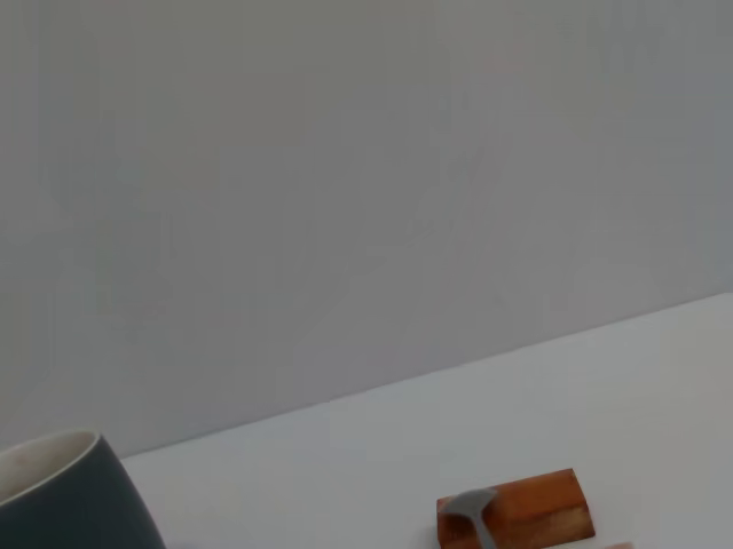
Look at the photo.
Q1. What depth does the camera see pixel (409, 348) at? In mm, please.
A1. about 504 mm

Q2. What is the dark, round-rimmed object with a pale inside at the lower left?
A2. It looks like a cup or a similar open container.

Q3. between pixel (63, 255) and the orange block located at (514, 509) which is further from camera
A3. pixel (63, 255)

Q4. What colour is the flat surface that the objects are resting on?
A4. White

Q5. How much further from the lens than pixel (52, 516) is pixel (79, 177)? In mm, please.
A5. about 211 mm

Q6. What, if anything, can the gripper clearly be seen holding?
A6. The gripper can't clearly be seen holding anything.

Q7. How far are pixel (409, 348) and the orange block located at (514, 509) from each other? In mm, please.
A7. about 229 mm

